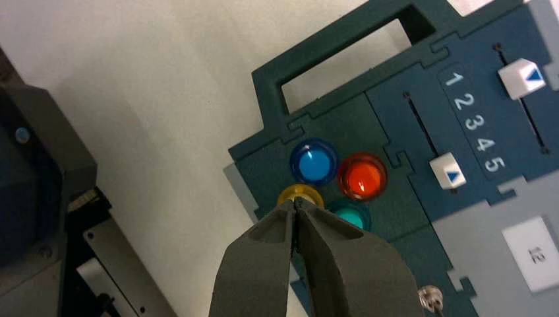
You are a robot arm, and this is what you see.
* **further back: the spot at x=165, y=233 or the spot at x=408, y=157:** The spot at x=165, y=233.
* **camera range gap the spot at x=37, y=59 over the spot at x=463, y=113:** 12 centimetres.
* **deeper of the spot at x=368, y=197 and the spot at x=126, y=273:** The spot at x=126, y=273.
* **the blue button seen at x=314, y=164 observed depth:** 19 centimetres.
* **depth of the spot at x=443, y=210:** 19 centimetres.
